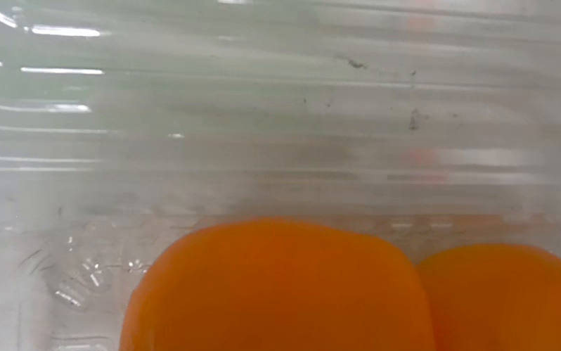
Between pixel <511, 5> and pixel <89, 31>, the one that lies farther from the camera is pixel <511, 5>.
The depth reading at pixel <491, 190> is 18 cm.
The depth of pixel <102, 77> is 16 cm.
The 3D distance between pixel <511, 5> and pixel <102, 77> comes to 16 cm.
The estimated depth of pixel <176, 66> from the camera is 16 cm.
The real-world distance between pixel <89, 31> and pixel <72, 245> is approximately 7 cm.
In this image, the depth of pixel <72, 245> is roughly 15 cm.
